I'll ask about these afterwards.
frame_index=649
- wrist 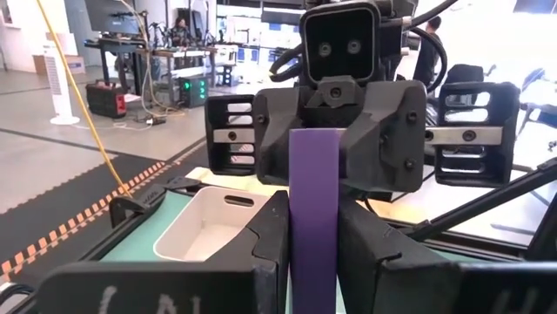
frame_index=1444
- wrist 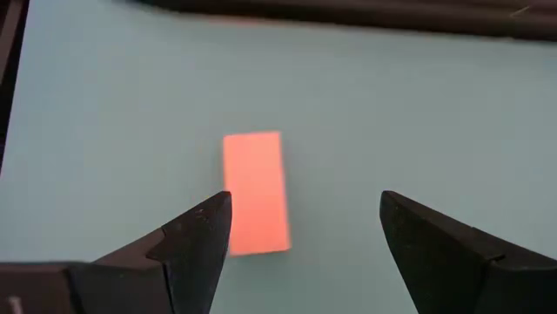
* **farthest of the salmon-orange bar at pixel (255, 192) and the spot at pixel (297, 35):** The spot at pixel (297, 35).
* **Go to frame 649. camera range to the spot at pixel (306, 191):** 9 centimetres.
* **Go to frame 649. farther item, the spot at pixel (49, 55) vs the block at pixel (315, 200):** The spot at pixel (49, 55).
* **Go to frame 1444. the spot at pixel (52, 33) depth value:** 15 centimetres.
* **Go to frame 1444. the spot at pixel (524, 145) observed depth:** 18 centimetres.
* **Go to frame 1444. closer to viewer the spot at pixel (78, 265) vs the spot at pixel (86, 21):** The spot at pixel (78, 265).
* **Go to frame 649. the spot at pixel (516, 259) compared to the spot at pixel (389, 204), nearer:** The spot at pixel (516, 259).
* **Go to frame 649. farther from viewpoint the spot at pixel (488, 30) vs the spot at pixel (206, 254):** The spot at pixel (488, 30).
